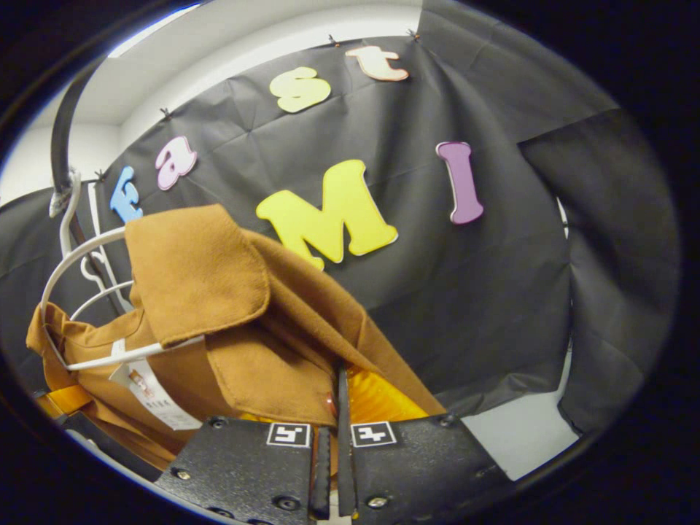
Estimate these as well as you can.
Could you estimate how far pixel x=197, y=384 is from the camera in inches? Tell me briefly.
4.2 inches.
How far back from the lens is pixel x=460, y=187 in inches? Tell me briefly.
24.8 inches from the camera.
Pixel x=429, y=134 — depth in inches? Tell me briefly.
Looks like 24.1 inches.
